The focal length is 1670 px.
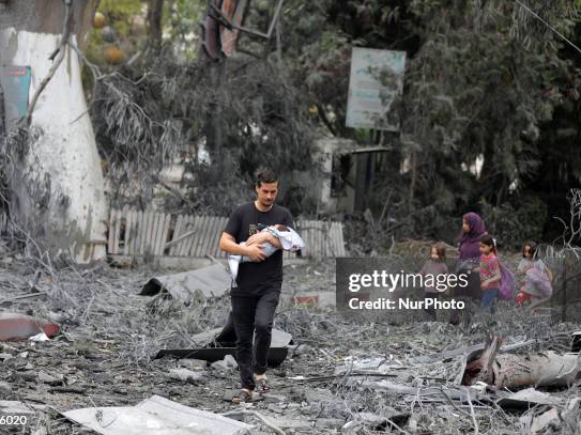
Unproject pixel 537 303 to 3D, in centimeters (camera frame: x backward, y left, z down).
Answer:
(-1573, -233, 81)

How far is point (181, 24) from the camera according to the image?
3680cm

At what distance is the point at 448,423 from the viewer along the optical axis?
36.4ft

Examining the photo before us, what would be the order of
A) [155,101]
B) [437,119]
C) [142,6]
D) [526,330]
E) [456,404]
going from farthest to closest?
[142,6], [437,119], [155,101], [526,330], [456,404]

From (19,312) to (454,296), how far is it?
4271mm

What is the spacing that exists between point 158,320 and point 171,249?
903 centimetres

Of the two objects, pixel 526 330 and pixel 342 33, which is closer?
pixel 526 330

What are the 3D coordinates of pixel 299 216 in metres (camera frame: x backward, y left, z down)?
(-29.43, -0.15, -0.02)

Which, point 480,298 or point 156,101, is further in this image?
point 156,101

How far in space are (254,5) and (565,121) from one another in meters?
6.94

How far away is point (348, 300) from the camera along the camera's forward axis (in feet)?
51.5

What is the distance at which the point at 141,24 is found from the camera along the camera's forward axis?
189ft

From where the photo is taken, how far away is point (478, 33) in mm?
30880

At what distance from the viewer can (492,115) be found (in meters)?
32.4

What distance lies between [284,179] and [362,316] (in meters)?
13.3

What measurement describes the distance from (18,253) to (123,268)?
272 centimetres

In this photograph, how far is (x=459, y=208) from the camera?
35.3 metres

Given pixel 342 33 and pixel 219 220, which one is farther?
pixel 342 33

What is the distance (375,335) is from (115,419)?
6.44 m

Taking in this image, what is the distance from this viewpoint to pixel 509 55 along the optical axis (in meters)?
31.3

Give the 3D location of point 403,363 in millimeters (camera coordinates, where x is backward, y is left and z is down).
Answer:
(-14453, -983, 1270)

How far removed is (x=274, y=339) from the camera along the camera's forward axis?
1524cm

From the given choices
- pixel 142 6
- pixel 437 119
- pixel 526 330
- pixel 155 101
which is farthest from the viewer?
pixel 142 6
